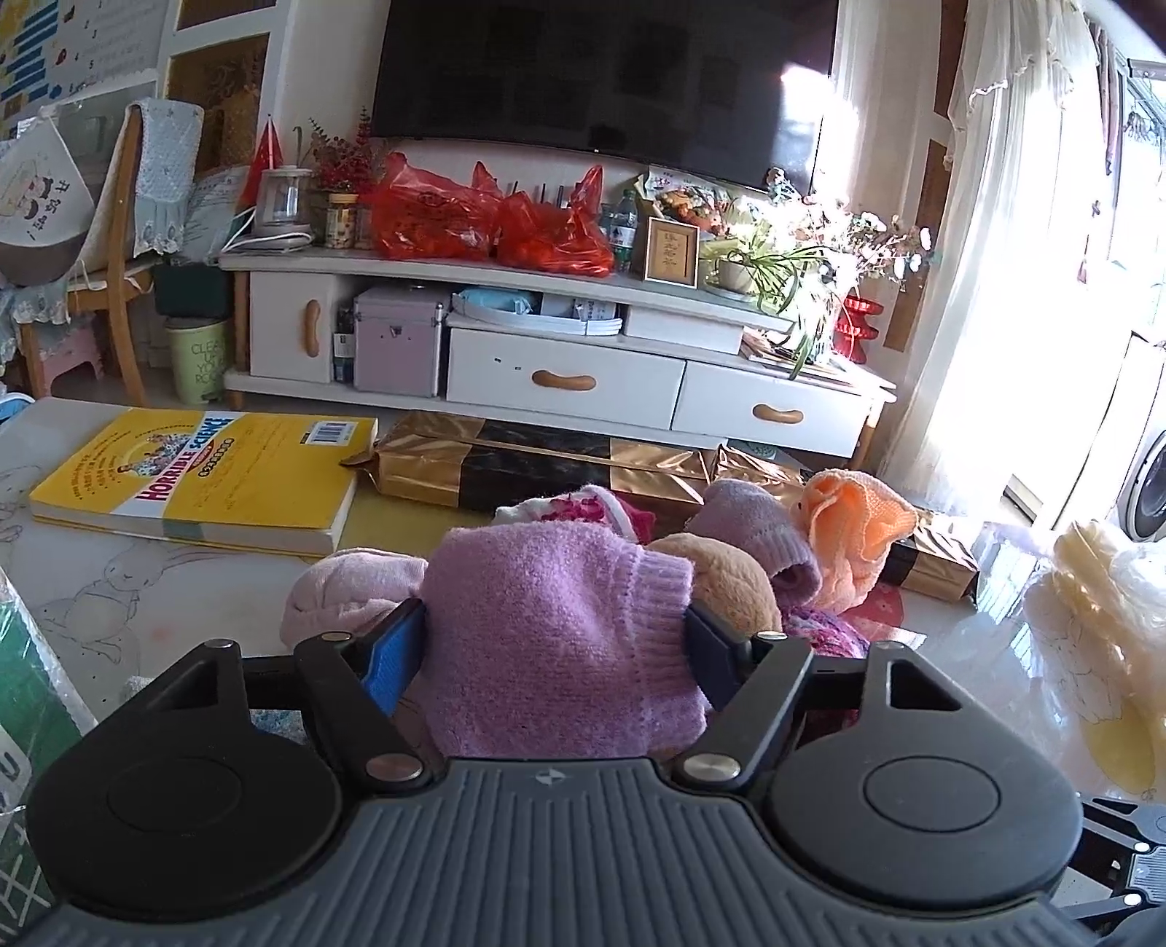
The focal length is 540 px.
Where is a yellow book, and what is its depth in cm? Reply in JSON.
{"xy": [212, 474], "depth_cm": 30.5}
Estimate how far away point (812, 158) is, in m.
1.20
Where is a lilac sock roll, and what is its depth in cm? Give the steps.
Position in the image: (539, 575)
Opposite edges: (428, 641), (684, 638)
Apparent size = √((684 - 428)² + (641 - 638)²) = 256 px
Real size ≈ 6.1 cm
Depth = focal length × real size / apparent size = 540 × 6.1 / 256 = 12.9 cm
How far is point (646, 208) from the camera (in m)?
1.27
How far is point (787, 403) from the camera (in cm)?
129.1
